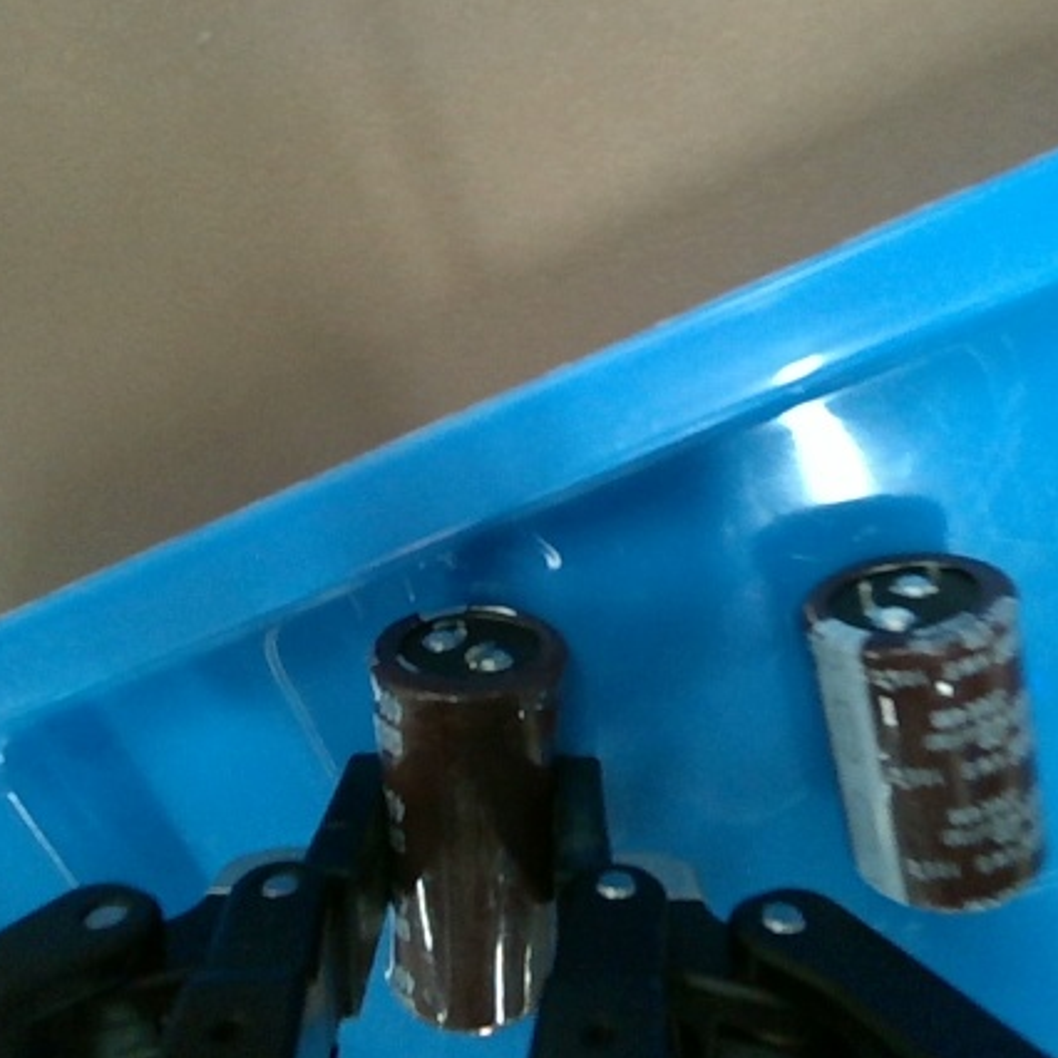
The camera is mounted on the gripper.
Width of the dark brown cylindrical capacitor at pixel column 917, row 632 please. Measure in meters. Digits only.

0.03

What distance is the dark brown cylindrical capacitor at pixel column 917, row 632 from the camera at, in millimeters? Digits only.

131

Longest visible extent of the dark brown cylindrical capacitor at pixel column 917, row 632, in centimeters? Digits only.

5

